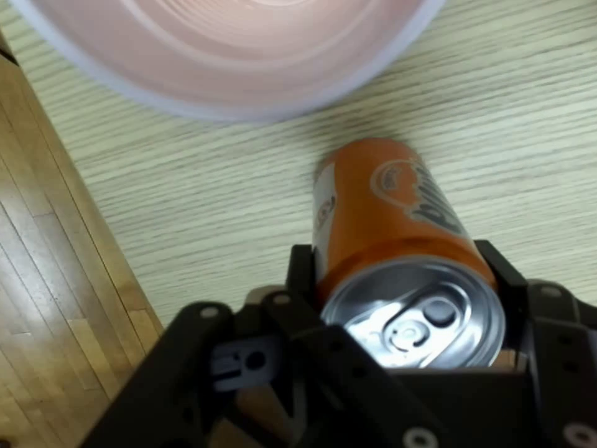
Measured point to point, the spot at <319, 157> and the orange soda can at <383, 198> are 7.8 cm apart.
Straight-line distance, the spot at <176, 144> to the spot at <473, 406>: 17.9 cm.
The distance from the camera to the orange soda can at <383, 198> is 14.6 cm.
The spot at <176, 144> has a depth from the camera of 22.2 cm.
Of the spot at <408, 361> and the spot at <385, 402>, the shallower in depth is the spot at <385, 402>.
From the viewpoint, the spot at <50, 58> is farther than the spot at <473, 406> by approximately 11.9 cm.
